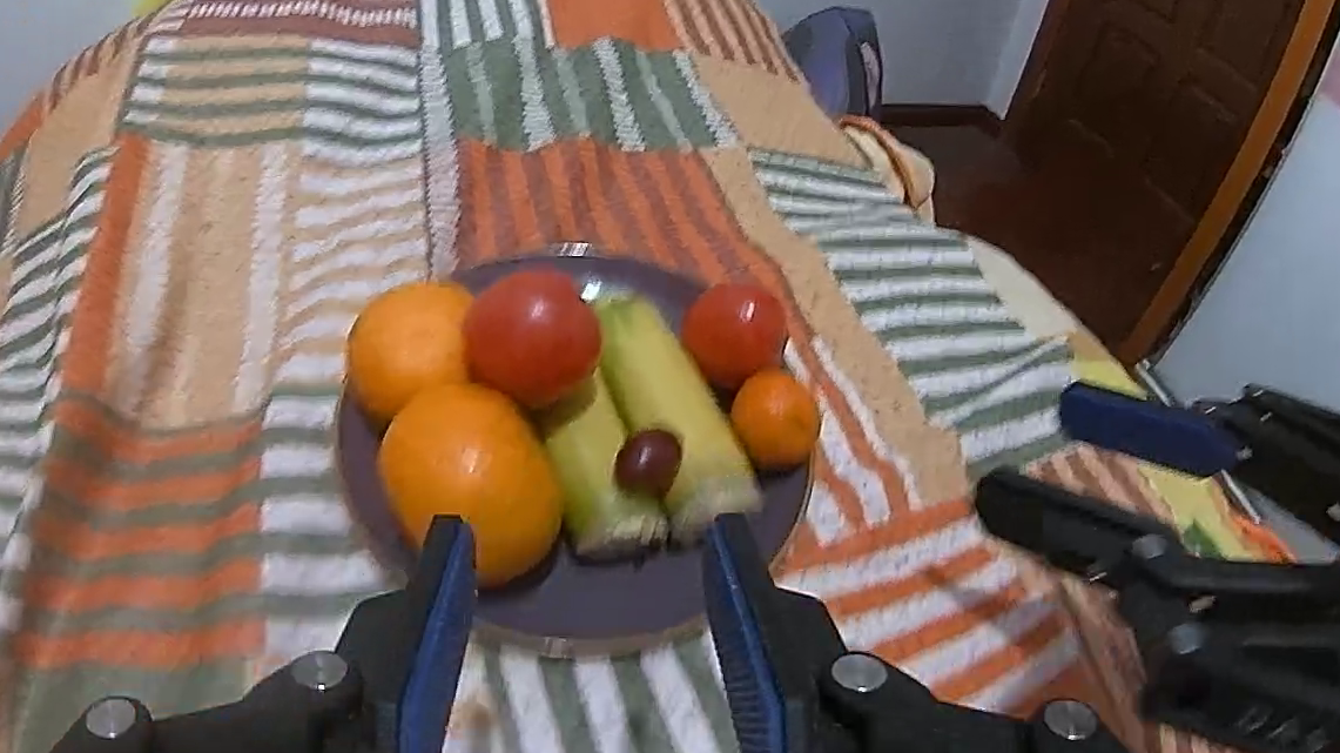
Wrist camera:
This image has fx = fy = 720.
The dark red date — depth in cm? 24.3 centimeters
How wide does the small mandarin measure in cm? 3.4 centimeters
What's the camera's distance to the dark round plate in cm? 24.2 centimeters
